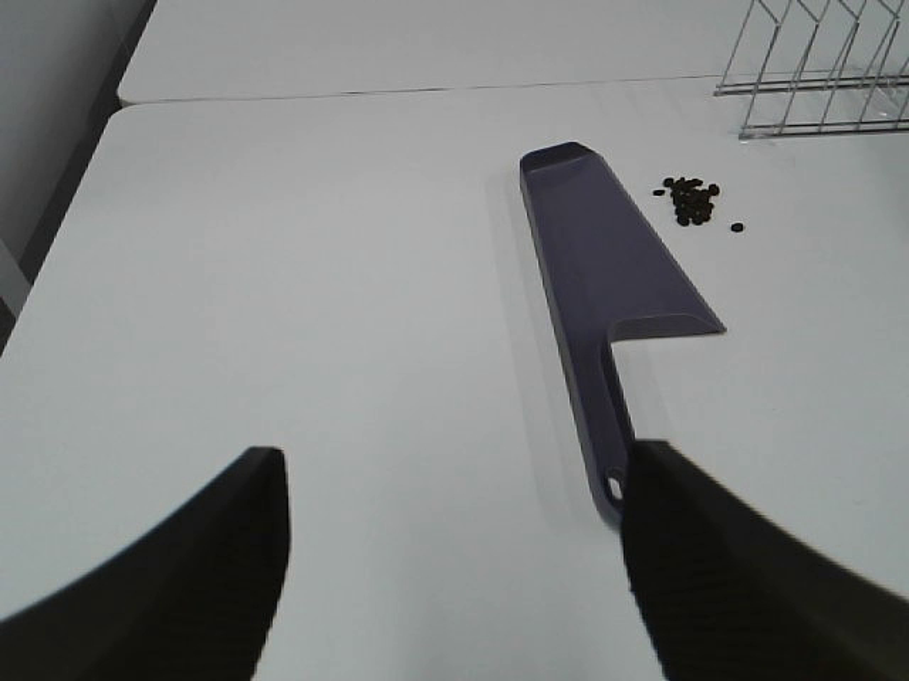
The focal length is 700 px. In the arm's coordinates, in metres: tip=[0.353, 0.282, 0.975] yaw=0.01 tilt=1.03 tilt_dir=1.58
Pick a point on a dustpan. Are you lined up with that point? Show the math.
Dustpan: pixel (610, 284)
Going straight down, the gripper lands: below the image
Error right in the image ≈ 0.122 m
Error up in the image ≈ 0.280 m
Image right, in the arm's axes = (cos(yaw), sin(yaw)) = (cos(0.01), sin(0.01)) = (1.000, 0.010)
Image up, in the arm's axes = (-sin(yaw), cos(yaw)) = (-0.010, 1.000)
Move = error right * image right + error up * image up = 0.122 * (1.000, 0.010) + 0.280 * (-0.010, 1.000) = (0.119, 0.281) m
Goal = tip + move = (0.353, 0.282) + (0.119, 0.281) = (0.472, 0.563) m
Distance to move = sqrt(0.119^2 + 0.281^2) = 0.305 m
Lined up (within 0.02 m)? 0.305 >= 0.02, so no
